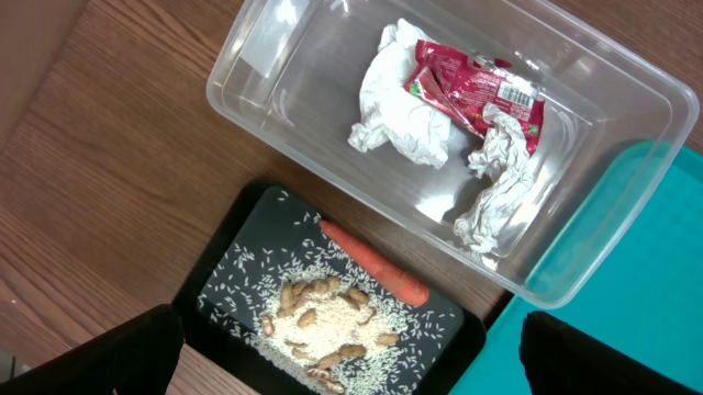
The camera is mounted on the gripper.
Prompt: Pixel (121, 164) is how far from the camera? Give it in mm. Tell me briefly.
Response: The depth is 383 millimeters.

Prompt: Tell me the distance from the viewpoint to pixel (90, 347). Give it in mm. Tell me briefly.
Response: Depth: 68 millimeters.

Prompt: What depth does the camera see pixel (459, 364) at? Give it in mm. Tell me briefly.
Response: Approximately 367 millimeters.

